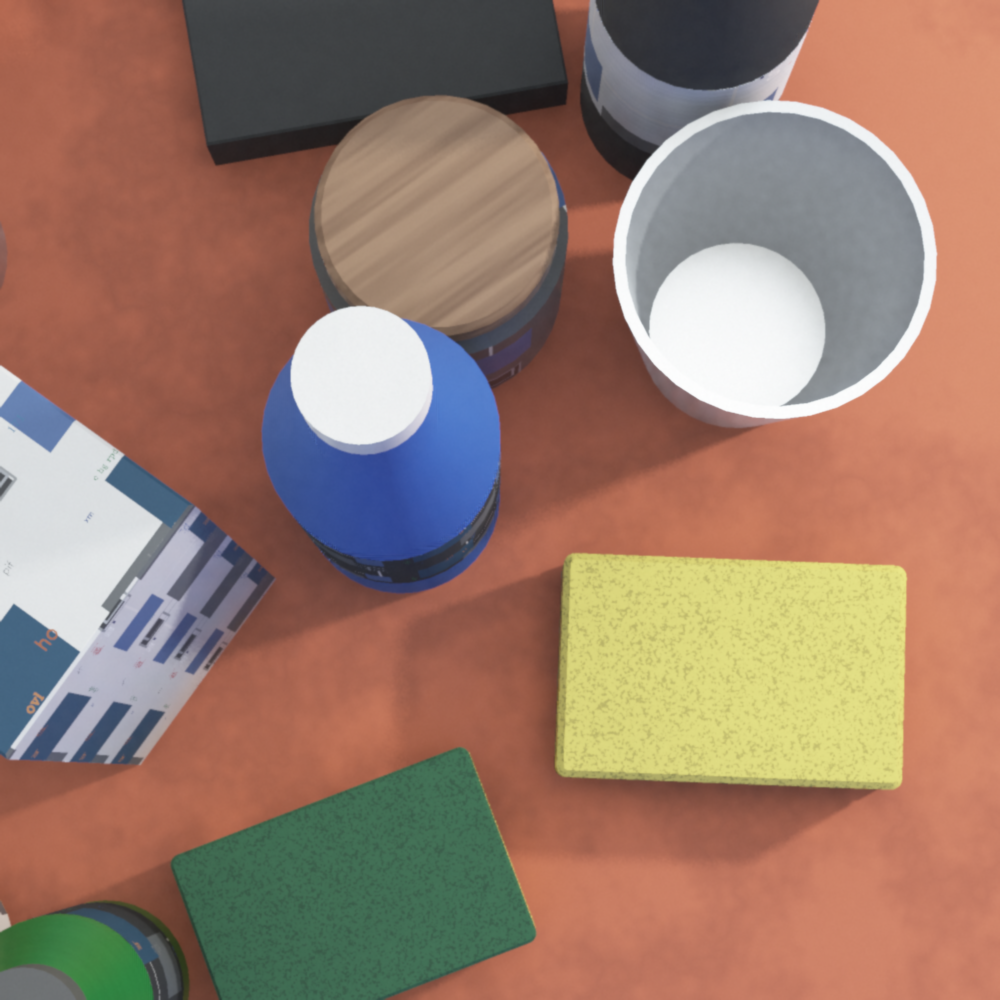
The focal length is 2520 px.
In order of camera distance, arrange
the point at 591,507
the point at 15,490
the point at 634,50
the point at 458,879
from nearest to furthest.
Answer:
the point at 15,490 < the point at 634,50 < the point at 458,879 < the point at 591,507

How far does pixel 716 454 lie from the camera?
773 millimetres

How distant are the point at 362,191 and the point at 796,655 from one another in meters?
0.186

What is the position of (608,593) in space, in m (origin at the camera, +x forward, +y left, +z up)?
(0.736, -0.032, -0.027)

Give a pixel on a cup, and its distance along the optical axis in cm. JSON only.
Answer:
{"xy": [772, 263], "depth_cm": 77.5}

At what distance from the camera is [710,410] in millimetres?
695

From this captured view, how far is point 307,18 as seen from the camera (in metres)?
0.761

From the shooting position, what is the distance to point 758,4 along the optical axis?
62.5 centimetres

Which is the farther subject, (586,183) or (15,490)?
(586,183)

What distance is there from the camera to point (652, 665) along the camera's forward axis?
0.733 m

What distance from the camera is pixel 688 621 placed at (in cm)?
73.5

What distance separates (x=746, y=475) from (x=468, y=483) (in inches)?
6.76

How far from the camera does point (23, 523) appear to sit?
0.561 meters

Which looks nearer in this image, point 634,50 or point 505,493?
point 634,50

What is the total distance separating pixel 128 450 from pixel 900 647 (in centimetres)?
24.1

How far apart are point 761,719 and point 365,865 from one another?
122mm

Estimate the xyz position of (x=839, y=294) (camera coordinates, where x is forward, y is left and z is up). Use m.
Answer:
(0.753, -0.101, 0.061)

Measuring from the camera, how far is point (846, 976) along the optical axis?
75.6 cm
